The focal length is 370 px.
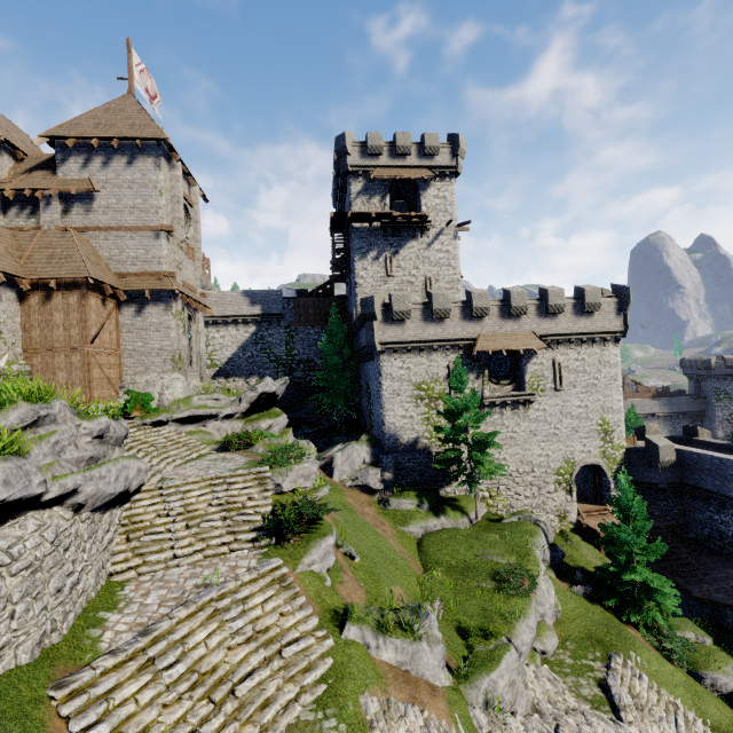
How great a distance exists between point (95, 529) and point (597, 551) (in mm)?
29265

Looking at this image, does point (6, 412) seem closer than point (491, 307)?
Yes

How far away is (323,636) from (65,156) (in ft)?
93.4

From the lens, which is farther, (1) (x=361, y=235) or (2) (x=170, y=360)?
(1) (x=361, y=235)

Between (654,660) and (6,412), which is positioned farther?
(654,660)

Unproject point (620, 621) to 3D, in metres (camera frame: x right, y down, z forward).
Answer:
(13.55, 13.61, 19.58)

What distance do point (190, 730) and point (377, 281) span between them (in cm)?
2968

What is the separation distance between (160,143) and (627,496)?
113 ft

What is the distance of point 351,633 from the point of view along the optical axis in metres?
10.2

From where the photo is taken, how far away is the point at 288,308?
3934 centimetres

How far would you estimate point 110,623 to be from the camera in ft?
29.0

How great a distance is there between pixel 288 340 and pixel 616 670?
3420 cm

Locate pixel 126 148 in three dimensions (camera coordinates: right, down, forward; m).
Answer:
(-14.52, -13.20, 22.17)

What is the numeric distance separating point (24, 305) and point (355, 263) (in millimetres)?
22281

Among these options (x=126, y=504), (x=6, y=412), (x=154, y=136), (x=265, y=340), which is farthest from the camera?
(x=265, y=340)

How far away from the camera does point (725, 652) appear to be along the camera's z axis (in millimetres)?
18297

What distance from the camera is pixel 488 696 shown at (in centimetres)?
1127

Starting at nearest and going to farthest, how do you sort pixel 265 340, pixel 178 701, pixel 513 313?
pixel 178 701 → pixel 513 313 → pixel 265 340

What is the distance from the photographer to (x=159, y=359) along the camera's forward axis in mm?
22141

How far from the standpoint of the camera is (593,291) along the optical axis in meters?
28.1

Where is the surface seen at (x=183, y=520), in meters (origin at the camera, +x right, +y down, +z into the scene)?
(-6.38, 5.38, 12.80)

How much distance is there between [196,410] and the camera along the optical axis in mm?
21641

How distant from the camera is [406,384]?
27203mm
